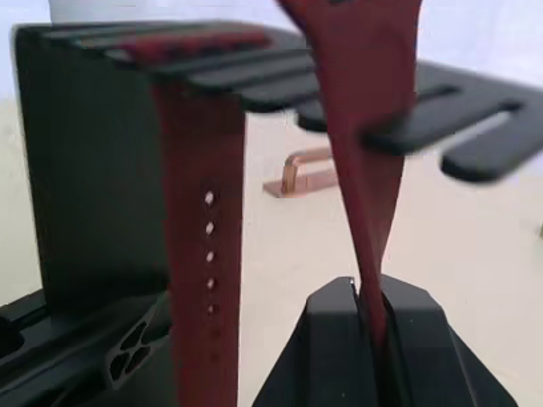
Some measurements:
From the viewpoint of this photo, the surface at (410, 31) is 6.8cm away.
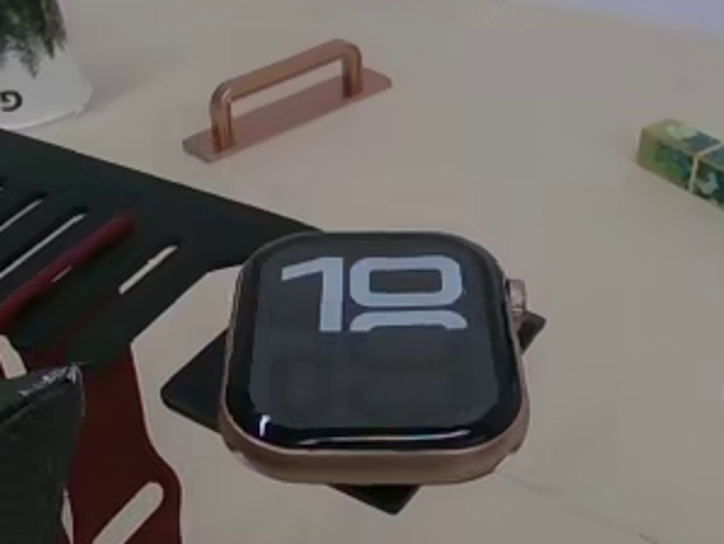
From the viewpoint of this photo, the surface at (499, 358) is 9.5cm away.
